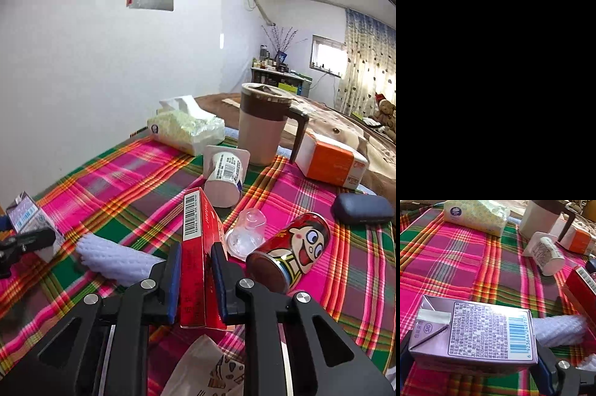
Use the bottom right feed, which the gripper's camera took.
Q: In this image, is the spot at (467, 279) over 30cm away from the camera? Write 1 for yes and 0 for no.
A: 0
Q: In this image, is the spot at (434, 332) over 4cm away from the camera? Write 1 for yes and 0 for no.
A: 1
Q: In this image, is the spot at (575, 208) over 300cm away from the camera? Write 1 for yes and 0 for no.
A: 0
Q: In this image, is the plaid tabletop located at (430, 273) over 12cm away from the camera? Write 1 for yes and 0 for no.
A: 1
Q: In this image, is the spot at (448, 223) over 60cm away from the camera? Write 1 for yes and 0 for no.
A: 0
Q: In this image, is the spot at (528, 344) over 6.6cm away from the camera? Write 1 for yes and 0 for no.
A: 1
